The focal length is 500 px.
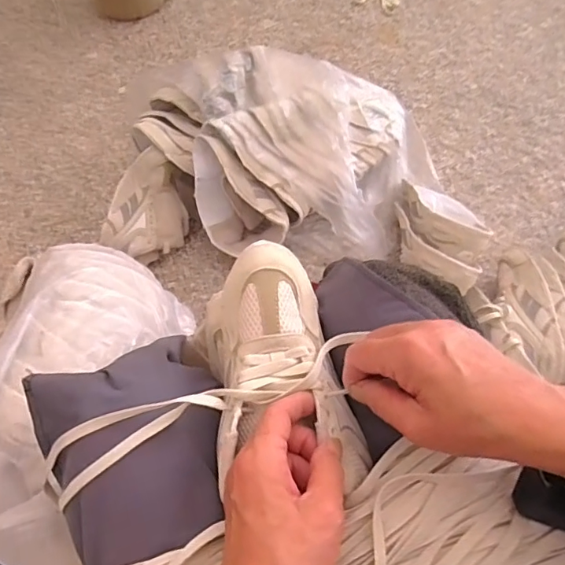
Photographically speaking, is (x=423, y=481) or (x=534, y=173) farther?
(x=534, y=173)

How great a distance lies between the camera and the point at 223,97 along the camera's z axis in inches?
30.89

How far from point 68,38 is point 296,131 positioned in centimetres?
67.2

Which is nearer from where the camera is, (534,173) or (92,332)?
(92,332)

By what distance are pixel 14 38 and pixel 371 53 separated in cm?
80.4

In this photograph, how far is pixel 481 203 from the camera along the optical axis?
0.928m

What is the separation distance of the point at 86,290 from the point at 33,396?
214 millimetres

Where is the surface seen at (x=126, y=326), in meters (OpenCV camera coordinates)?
(-0.176, 0.050, 0.568)

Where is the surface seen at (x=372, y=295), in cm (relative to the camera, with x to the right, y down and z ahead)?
(6.8, 1.0, 37.8)

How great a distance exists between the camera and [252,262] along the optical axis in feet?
1.244

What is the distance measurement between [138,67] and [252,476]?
1.055m

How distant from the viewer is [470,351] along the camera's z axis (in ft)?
0.951

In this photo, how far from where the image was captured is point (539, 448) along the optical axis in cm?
25.5

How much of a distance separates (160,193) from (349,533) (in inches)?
26.73

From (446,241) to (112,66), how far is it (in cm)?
83.0

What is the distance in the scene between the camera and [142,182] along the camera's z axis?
0.839 meters

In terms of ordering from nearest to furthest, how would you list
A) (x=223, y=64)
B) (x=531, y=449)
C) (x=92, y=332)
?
1. (x=531, y=449)
2. (x=92, y=332)
3. (x=223, y=64)

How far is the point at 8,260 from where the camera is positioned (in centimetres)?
93.3

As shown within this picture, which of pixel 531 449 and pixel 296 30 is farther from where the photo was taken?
pixel 296 30

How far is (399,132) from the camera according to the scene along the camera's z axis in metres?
0.913

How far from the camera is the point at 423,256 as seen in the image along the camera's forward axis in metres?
0.759

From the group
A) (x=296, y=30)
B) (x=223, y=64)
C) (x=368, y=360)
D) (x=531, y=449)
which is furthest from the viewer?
(x=296, y=30)

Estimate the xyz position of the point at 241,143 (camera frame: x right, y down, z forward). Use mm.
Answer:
(-67, -224, 811)
